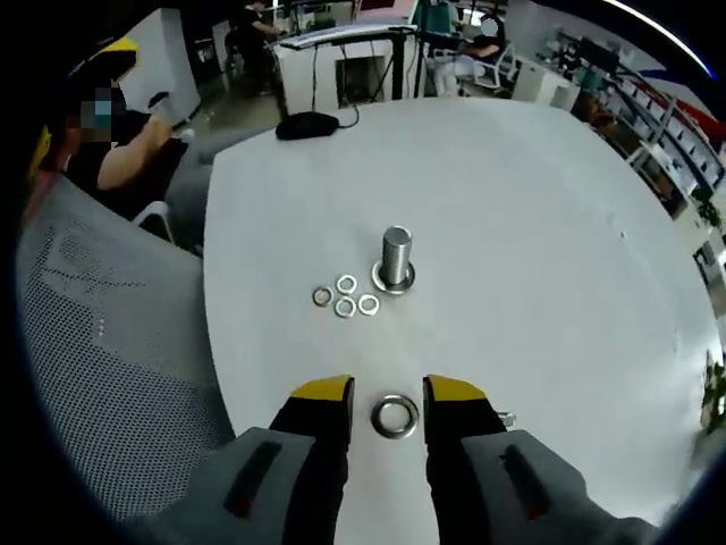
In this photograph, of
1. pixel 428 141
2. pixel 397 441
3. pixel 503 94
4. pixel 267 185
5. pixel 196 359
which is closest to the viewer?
pixel 397 441

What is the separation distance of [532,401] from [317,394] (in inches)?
7.20

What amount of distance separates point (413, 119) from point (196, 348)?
475 millimetres

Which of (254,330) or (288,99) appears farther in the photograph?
(288,99)

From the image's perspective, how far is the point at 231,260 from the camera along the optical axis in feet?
0.732

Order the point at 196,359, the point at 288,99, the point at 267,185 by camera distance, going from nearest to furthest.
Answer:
the point at 196,359, the point at 267,185, the point at 288,99

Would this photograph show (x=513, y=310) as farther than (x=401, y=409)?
Yes

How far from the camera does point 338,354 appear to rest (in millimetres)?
180

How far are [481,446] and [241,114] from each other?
3.520m

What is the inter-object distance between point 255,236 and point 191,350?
14.4cm

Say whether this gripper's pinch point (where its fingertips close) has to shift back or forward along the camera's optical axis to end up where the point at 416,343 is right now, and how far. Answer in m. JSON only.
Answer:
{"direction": "forward", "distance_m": 0.057}

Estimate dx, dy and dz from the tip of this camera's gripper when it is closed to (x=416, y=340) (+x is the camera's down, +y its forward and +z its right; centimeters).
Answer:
(0.0, 5.9, 1.8)

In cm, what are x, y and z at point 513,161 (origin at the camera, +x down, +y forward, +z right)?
(-17.9, 32.1, 21.7)

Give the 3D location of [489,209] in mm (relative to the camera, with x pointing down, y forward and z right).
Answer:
(-74, 261, 130)

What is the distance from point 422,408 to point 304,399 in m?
0.113

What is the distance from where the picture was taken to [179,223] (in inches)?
19.95

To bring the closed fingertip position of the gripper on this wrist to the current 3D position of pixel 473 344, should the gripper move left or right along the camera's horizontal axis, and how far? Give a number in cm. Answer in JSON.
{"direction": "right", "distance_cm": 6.6}

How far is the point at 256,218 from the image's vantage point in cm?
25.2

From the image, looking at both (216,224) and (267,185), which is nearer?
(216,224)

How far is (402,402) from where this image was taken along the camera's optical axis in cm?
15.9

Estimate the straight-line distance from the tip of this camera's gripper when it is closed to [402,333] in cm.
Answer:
6.2

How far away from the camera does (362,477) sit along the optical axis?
12.9 cm

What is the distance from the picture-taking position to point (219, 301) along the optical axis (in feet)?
0.655

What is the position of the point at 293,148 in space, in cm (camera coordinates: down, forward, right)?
(-19.5, 32.8, -13.9)

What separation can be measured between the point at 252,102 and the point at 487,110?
11.461 feet

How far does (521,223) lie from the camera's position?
0.827 ft

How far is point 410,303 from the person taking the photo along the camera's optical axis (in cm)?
20.2
